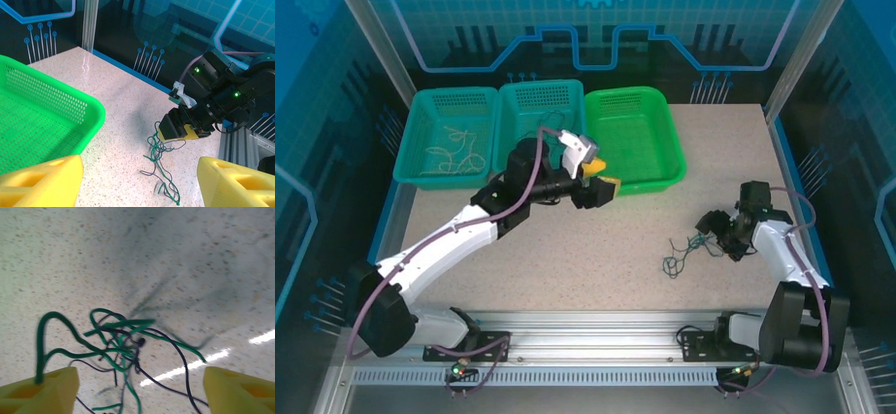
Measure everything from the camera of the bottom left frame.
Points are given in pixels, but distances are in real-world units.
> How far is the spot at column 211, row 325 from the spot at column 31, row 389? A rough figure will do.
approx. 118 mm
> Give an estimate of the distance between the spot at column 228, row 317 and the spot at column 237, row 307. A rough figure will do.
approx. 10 mm
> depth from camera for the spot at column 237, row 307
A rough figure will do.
approx. 117 mm
